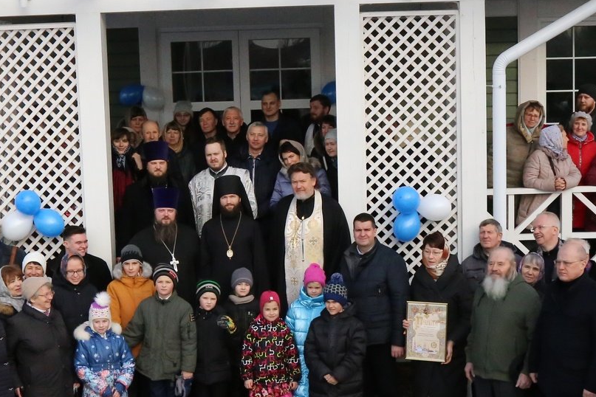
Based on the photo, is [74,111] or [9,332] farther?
[74,111]

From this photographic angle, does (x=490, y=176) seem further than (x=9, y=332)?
Yes

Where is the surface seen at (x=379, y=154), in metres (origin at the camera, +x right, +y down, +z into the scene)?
(0.67, -0.36, 8.87)

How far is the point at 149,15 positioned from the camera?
443 inches

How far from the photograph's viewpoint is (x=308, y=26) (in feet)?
38.7

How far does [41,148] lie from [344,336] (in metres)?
3.07

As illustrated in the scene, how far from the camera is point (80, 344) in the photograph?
25.5 feet

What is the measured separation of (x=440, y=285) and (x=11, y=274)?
10.5 ft

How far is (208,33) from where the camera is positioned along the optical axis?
11.9 meters

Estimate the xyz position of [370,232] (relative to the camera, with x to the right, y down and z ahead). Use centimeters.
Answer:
(55, 26, 816)

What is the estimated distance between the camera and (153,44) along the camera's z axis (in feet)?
38.6

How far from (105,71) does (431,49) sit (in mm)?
2717

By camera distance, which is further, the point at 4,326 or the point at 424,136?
the point at 424,136

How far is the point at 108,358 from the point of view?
7.76 metres

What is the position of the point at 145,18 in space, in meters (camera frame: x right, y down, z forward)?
(-1.62, -1.91, 11.37)

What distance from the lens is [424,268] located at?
813 centimetres

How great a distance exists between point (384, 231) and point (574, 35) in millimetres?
4140

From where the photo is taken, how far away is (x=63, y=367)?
25.1 ft

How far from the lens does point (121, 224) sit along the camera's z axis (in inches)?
378

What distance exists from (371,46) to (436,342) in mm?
2502

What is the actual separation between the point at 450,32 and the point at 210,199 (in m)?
2.42
